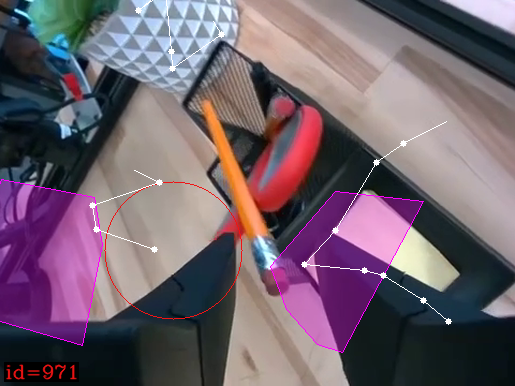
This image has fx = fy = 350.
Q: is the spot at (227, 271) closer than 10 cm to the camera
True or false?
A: True.
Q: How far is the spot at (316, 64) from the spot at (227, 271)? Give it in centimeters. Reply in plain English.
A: That's roughly 26.0 cm.
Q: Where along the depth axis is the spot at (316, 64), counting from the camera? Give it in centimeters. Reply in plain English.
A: 30.0 cm from the camera.
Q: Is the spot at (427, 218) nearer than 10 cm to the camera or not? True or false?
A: False.
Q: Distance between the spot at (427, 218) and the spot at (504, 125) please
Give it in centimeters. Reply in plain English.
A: I'd say 7.0 cm.
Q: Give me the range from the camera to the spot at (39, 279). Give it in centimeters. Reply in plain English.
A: That's 54.7 cm.
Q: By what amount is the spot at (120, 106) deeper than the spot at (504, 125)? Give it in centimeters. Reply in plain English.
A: Just about 27.0 cm.
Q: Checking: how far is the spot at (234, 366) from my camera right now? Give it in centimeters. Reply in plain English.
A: Depth: 30.7 cm.
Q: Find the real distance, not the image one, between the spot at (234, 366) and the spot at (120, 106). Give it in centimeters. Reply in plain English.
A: Straight line: 36.7 cm.
